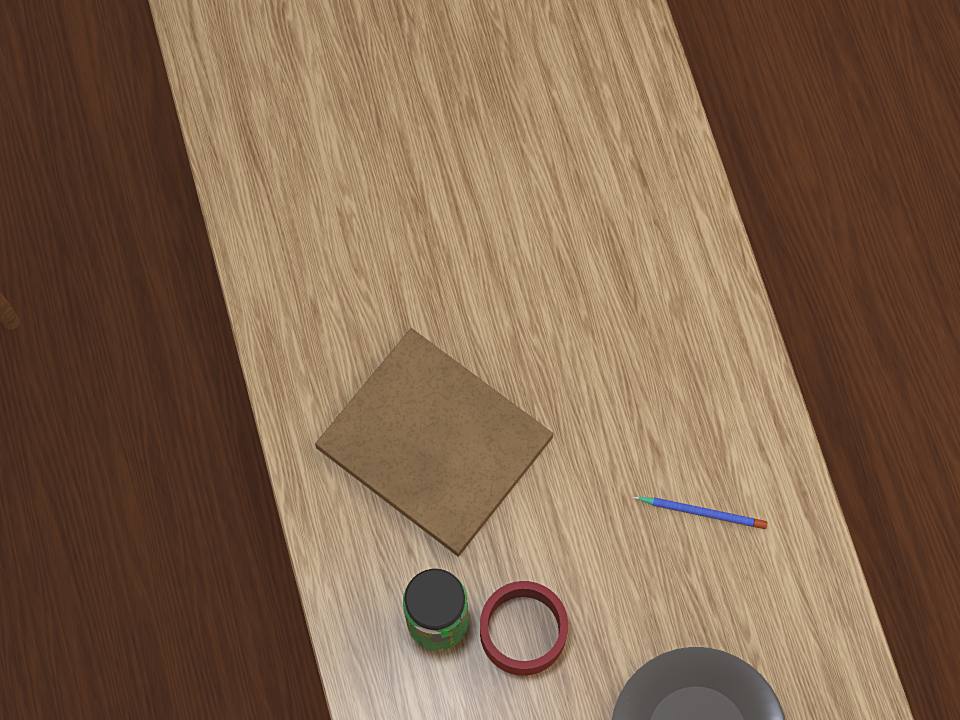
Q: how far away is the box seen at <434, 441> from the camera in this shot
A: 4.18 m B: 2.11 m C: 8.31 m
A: B: 2.11 m
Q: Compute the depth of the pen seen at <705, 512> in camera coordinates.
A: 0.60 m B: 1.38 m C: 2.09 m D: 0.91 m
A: C: 2.09 m
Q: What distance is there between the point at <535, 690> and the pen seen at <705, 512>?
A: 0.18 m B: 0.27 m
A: B: 0.27 m
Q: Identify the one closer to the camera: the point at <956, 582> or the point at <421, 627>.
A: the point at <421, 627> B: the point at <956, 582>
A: A: the point at <421, 627>
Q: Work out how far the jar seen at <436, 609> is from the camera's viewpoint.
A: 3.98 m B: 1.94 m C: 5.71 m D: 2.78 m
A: B: 1.94 m
